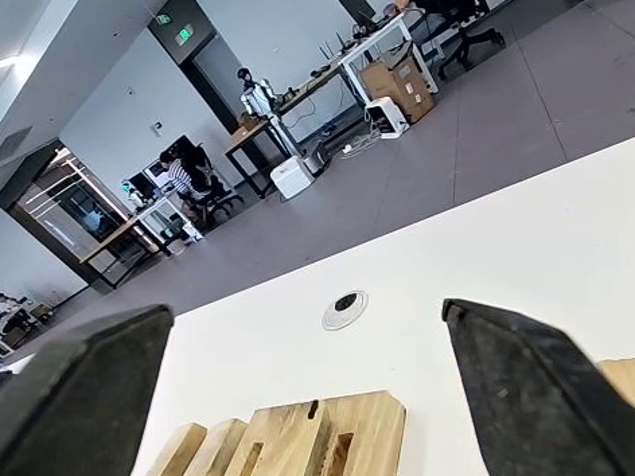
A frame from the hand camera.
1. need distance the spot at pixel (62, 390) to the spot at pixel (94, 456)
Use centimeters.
1.3cm
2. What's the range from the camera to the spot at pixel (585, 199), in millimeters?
362mm
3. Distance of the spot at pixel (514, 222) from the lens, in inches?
15.6in
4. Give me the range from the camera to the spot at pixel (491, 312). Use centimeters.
8.3cm
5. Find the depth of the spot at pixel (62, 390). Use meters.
0.064m
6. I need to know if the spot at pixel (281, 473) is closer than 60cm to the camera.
yes
